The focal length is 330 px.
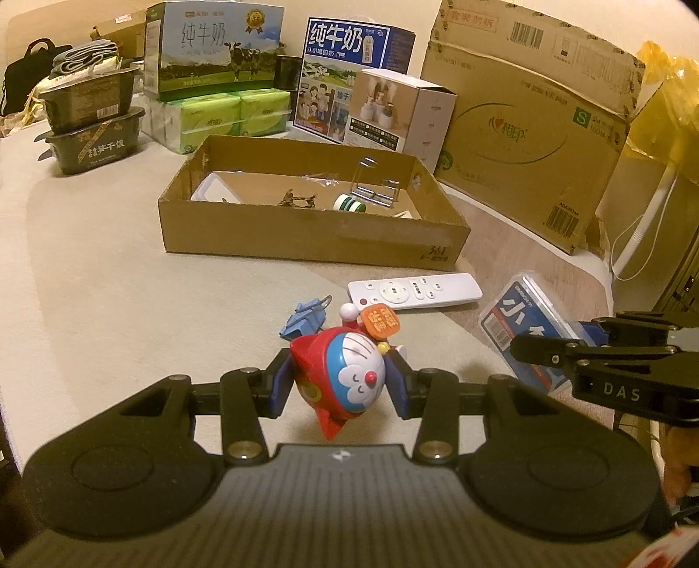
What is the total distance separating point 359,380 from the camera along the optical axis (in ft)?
0.422

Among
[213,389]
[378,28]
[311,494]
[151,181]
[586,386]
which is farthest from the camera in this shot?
[378,28]

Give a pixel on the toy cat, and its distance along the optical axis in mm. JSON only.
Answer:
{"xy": [345, 372], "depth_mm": 129}

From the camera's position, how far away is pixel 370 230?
33.1 cm

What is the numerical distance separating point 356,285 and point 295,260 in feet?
0.245

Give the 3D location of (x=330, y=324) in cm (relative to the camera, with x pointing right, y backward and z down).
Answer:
(-1.0, -29.2, 4.3)

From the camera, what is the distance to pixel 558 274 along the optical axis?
1.427 ft

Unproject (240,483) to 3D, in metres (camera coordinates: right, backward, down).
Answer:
(-0.019, -0.049, 0.038)

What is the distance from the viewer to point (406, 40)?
51.1 cm

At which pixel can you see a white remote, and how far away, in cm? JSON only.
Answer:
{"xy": [415, 291], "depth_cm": 32.3}

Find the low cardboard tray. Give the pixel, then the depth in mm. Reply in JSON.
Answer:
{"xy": [306, 236], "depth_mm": 328}

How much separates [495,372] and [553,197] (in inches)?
14.97

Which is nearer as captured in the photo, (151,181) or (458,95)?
(151,181)

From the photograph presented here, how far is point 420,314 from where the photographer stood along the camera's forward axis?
321mm

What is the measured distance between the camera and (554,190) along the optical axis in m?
0.470

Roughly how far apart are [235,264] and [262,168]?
22.3cm

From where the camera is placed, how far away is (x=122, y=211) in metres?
0.363

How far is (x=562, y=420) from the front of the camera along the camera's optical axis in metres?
0.060

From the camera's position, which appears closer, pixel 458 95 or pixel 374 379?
pixel 374 379

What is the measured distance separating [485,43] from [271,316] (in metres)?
0.566
